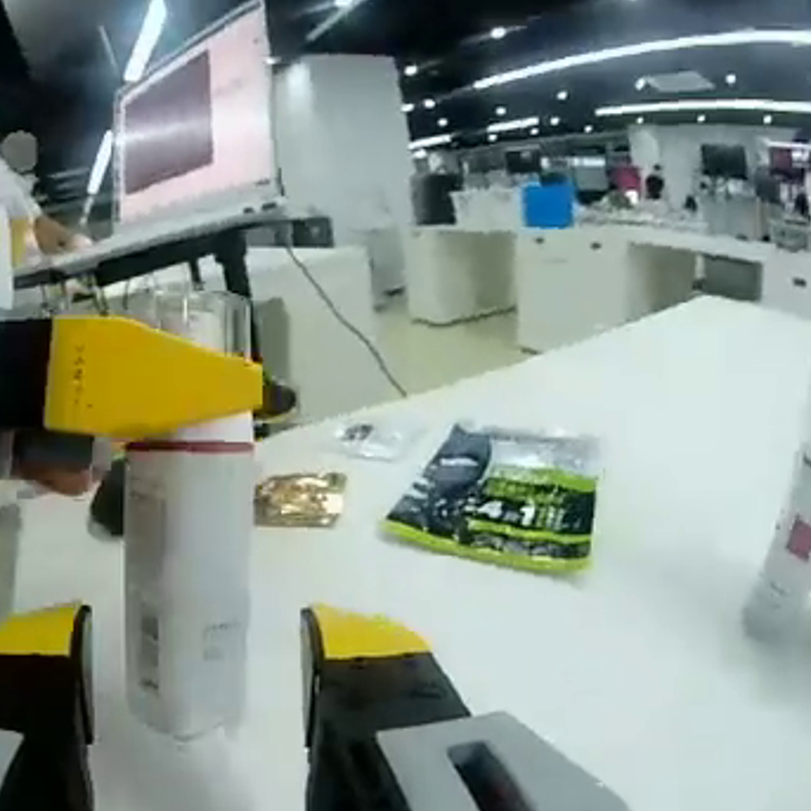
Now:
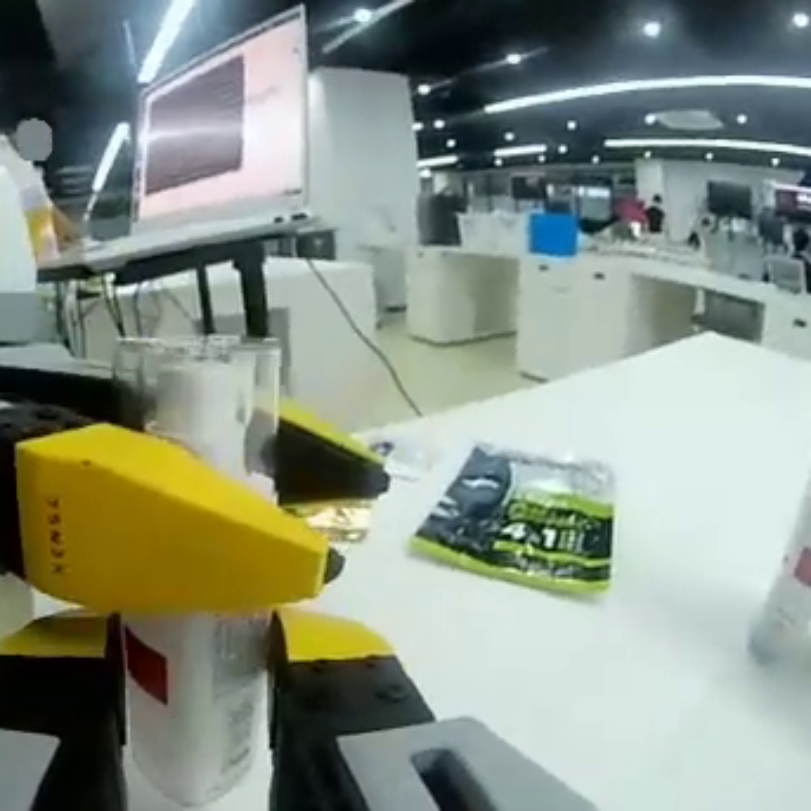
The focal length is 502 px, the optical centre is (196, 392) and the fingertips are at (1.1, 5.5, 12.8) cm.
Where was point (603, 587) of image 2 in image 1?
[583, 565]
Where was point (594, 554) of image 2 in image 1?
[574, 531]
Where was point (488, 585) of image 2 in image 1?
[463, 566]
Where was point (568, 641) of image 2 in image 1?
[550, 621]
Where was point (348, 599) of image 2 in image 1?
[324, 587]
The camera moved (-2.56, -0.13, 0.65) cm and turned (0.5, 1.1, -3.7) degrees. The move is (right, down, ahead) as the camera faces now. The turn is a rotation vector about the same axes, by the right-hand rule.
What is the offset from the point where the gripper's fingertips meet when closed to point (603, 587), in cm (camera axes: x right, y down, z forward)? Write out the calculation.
In image 1: (583, 565)
Lens distortion: too large to triangulate
Depth ≈ 17.6 cm
Right of the camera ≈ 20.6 cm
Down from the camera ≈ 9.9 cm
From the fingertips = (right, down, depth) − fingertips = (20.6, 9.9, 17.6) − (1.1, 5.5, 12.8) = (19.5, 4.4, 4.8) cm
Between the fingers? no
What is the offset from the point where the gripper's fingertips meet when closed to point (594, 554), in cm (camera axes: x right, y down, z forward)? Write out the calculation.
In image 1: (574, 531)
Lens distortion: too large to triangulate
Depth ≈ 20.1 cm
Right of the camera ≈ 22.0 cm
Down from the camera ≈ 9.0 cm
From the fingertips = (right, down, depth) − fingertips = (22.0, 9.0, 20.1) − (1.1, 5.5, 12.8) = (20.9, 3.5, 7.3) cm
Between the fingers? no
